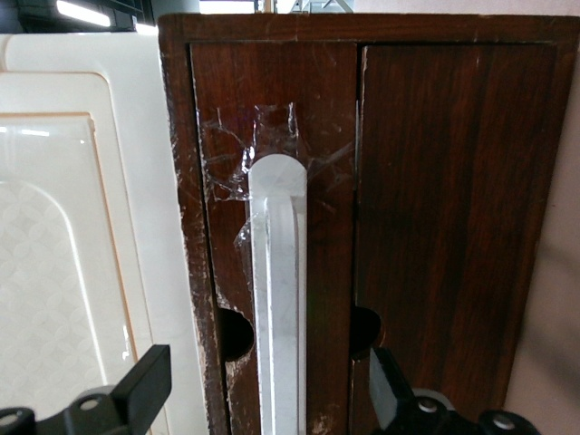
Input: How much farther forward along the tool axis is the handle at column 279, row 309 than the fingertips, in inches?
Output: 0.4
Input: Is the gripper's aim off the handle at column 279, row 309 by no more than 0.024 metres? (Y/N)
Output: Y
